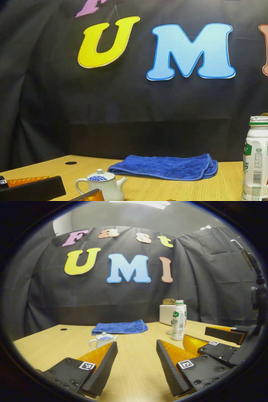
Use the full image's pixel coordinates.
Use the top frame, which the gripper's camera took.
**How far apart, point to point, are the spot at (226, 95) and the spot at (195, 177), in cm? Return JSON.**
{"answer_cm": 36.9}

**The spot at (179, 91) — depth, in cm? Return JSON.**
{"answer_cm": 64.7}

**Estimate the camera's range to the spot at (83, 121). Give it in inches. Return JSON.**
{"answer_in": 31.9}

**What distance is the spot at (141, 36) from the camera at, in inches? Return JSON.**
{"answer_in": 29.1}

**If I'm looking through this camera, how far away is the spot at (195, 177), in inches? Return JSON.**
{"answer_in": 16.6}

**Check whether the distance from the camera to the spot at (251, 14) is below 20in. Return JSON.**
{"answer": false}

